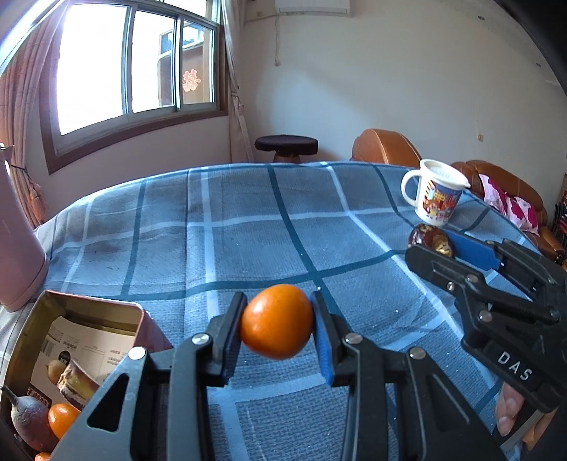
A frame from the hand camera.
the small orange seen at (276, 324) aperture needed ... 3 centimeters
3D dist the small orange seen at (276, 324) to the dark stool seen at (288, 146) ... 193 centimeters
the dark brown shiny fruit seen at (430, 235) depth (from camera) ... 11 centimeters
